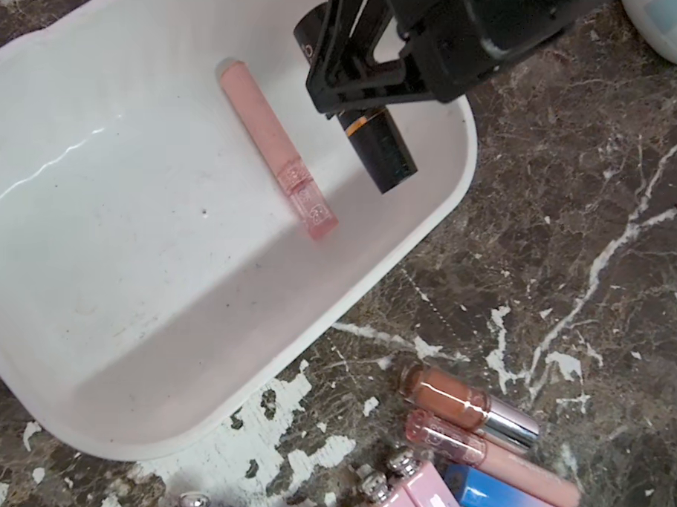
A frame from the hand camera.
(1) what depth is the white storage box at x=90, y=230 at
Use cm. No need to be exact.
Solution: I'd say 24cm.
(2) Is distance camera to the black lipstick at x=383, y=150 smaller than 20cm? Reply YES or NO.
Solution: NO
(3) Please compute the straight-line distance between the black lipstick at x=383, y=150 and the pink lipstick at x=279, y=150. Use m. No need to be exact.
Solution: It comes to 0.07m.
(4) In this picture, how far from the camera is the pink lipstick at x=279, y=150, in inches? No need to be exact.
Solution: 11in, roughly.
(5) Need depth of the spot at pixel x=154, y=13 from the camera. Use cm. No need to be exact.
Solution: Close to 24cm.
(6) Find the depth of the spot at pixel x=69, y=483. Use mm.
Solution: Depth: 207mm.
